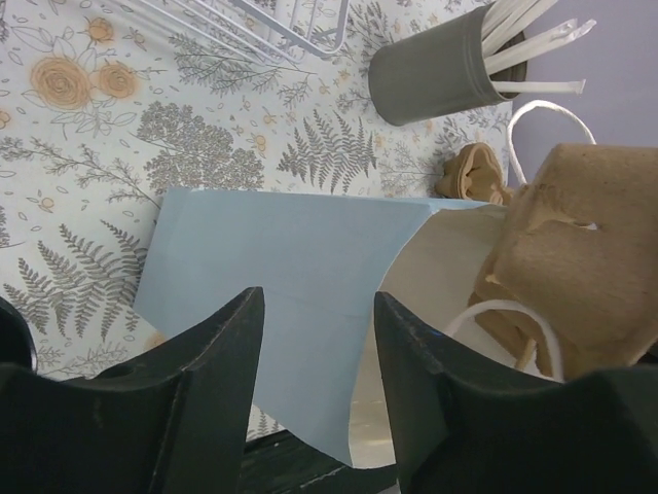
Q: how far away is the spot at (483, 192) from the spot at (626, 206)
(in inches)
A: About 20.6 inches.
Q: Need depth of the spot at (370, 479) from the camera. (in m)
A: The camera is 0.572 meters from the spot at (370, 479).
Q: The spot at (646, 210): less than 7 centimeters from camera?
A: No
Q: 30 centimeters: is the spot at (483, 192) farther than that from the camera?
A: Yes
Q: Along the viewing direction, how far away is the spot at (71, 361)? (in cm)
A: I'd estimate 32.5 centimeters.
